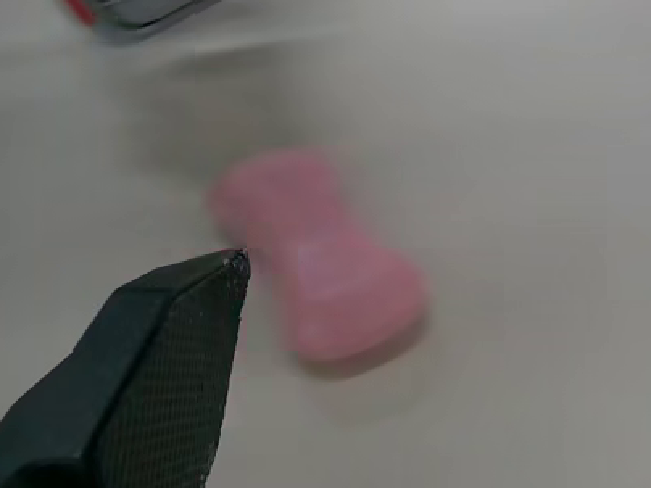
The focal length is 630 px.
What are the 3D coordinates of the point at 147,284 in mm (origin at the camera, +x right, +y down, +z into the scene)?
(-22, 5, 81)

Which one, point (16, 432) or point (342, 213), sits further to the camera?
point (342, 213)

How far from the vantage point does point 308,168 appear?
23.6cm

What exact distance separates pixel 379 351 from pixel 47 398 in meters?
0.120

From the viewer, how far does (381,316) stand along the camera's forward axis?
182 millimetres

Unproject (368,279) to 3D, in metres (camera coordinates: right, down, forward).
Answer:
(0.013, 0.011, 0.192)

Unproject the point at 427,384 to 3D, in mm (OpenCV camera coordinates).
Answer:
(28, 38, 168)

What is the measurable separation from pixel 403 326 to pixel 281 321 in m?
0.035

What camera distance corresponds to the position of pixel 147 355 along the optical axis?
2.68 inches

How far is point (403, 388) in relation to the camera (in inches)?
6.56

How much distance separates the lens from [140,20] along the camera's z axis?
206 mm

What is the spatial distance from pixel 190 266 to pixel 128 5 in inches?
5.36

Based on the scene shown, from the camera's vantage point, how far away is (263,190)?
0.728ft

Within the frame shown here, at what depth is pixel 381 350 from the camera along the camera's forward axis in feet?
0.579

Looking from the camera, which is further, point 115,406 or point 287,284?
point 287,284

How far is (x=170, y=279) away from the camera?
3.31 inches

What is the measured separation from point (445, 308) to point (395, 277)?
0.061 feet

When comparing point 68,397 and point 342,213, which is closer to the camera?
point 68,397

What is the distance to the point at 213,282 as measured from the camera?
0.293 feet

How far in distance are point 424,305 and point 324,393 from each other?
0.137ft
